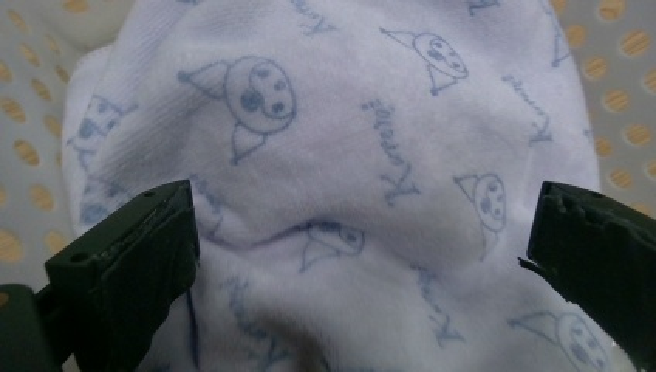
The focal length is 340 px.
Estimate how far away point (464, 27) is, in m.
0.108
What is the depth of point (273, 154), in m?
0.088
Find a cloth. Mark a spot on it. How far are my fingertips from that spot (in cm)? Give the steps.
Where the fingertips would meet: at (356, 208), depth: about 11.4 cm
Cloth: at (367, 124), depth: about 8.8 cm
Forward = object depth - fingertip depth = 8.8 - 11.4 = -2.6 cm
Right of the fingertips: about 0.1 cm
Down from the fingertips: about -2.3 cm
Total distance = sqrt(forward^2 + right^2 + down^2) = sqrt((-2.6)^2 + 0.1^2 + (-2.3)^2) = 3.5 cm
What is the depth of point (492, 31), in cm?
11.0
